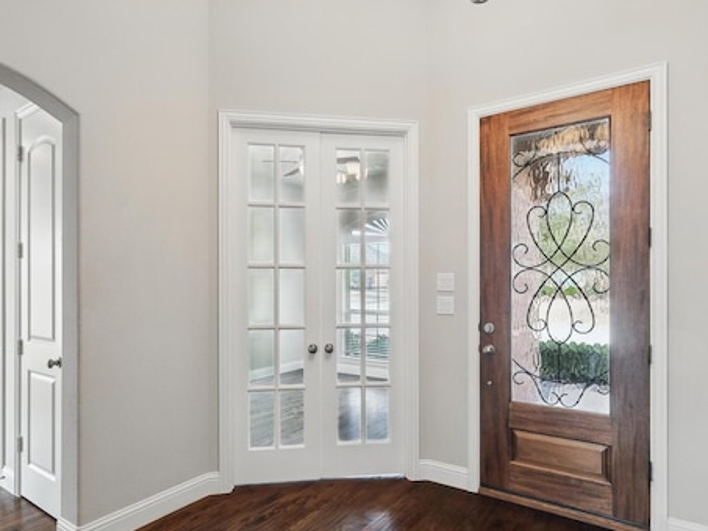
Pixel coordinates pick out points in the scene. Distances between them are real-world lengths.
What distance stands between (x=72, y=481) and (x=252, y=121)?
7.21 ft

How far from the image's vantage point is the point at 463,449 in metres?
2.92

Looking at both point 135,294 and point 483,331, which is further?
point 483,331

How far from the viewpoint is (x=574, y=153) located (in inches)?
105

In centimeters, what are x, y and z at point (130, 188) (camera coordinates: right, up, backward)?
(-118, 40, -244)

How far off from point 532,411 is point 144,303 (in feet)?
7.41

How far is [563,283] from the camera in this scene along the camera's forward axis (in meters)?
2.65

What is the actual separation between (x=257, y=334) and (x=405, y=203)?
1.28 m

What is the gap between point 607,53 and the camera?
2592 millimetres

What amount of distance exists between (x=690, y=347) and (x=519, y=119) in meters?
1.49

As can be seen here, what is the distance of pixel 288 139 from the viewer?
3.02m

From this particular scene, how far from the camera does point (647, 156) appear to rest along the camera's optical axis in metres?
2.45

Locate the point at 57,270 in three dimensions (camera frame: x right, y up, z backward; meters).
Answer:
(-1.65, -0.03, -2.54)

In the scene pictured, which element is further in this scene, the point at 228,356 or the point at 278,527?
the point at 228,356

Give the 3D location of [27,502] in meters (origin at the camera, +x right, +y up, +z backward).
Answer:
(-1.99, -1.44, -2.69)

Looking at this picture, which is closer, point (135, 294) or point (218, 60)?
point (135, 294)

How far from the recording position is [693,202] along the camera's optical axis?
7.71 feet

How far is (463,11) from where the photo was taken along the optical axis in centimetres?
305

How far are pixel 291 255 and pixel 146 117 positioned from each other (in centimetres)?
113

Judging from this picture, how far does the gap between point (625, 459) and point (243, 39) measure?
3.22m

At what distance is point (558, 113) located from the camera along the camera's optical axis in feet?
8.86
